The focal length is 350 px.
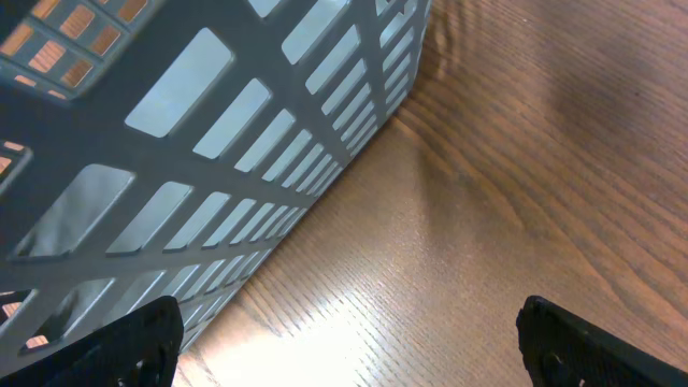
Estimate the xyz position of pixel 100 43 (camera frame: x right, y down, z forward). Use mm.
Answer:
(-201, -124, 283)

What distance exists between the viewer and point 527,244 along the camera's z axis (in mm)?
248

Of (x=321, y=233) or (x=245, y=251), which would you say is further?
(x=321, y=233)

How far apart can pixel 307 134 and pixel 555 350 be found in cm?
11.0

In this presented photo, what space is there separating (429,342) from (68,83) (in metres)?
0.36

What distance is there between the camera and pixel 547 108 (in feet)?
0.85

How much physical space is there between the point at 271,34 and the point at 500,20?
0.26m

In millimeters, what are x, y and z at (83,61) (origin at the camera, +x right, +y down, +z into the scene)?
(-218, -110, 287)

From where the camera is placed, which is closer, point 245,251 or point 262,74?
point 262,74

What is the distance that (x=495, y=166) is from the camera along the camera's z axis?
261 mm

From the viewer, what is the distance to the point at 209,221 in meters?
0.12

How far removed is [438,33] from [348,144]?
0.489 ft

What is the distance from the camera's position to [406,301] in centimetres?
25.8

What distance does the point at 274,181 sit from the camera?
0.479 feet

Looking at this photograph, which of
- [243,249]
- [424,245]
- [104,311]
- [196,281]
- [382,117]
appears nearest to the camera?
[104,311]

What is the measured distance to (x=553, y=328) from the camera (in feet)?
0.25

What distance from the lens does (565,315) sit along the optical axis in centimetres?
7.6

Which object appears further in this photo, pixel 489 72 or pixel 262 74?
pixel 489 72

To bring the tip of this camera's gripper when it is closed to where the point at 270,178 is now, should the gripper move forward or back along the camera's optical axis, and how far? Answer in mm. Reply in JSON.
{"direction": "forward", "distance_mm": 46}

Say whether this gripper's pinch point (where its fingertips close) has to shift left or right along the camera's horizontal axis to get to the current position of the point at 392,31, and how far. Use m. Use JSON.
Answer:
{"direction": "right", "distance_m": 0.020}

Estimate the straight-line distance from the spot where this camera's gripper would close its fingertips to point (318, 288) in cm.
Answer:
18.2

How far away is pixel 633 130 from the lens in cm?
24.5

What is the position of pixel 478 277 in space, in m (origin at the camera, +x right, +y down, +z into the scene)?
(0.096, 0.060, 0.251)

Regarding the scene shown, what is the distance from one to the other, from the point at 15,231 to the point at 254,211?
9.0 cm

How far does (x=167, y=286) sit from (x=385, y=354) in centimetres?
17.6

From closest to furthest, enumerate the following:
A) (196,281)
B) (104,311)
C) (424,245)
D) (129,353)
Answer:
(129,353) < (104,311) < (196,281) < (424,245)

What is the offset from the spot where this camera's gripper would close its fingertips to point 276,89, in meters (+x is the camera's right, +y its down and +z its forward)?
(-0.019, -0.064, 0.005)
